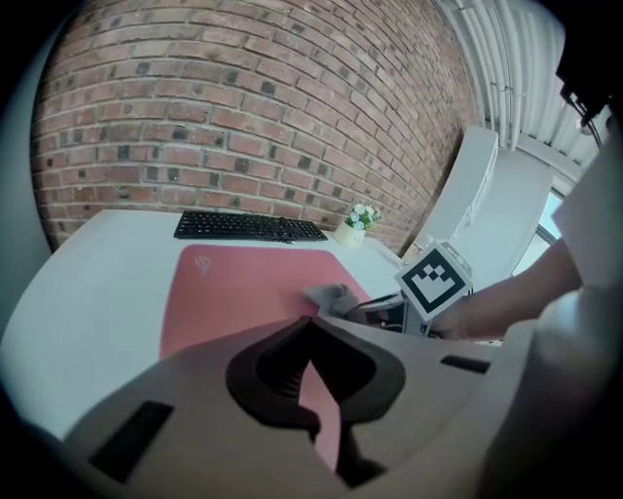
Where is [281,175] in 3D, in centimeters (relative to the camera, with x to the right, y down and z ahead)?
(-8.9, -23.1, 44.8)

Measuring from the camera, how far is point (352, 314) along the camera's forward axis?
0.729 ft

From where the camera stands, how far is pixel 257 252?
0.337 meters

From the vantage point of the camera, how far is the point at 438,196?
3.333 ft

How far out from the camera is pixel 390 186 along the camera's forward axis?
701mm

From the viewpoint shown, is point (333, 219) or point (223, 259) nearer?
point (223, 259)

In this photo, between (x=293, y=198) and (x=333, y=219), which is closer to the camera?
(x=293, y=198)

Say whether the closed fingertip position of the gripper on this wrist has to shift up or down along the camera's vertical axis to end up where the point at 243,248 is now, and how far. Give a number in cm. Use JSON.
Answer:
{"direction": "up", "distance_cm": 4.9}

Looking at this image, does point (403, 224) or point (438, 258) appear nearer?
point (438, 258)

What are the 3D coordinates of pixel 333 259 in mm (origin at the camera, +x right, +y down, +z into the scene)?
(73, 40, 436)

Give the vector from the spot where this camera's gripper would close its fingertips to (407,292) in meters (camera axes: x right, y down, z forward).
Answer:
(0.102, -0.001, 0.033)

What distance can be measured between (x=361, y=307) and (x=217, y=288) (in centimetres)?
23.5

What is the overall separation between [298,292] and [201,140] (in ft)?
1.501

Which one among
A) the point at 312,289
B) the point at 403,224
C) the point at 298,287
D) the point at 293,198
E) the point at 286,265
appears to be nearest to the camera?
the point at 312,289

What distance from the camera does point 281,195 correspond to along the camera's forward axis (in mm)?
487

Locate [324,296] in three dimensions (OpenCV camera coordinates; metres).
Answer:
(0.028, 0.090, 0.254)

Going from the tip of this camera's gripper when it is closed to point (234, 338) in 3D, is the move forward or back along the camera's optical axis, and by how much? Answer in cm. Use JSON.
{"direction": "back", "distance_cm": 4.0}

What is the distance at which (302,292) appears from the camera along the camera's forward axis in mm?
279

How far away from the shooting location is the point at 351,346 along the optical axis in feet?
0.211

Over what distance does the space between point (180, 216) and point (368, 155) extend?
2.347ft

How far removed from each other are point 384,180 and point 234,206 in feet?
2.286

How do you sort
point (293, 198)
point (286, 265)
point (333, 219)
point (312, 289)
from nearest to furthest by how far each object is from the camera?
point (312, 289)
point (286, 265)
point (293, 198)
point (333, 219)

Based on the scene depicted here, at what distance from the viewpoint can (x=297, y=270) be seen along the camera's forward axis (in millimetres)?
333

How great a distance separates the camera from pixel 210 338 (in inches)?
5.82

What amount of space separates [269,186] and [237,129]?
0.647 feet

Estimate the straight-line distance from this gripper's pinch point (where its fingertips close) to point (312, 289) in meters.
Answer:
0.151

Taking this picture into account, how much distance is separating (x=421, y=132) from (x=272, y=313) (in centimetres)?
105.4
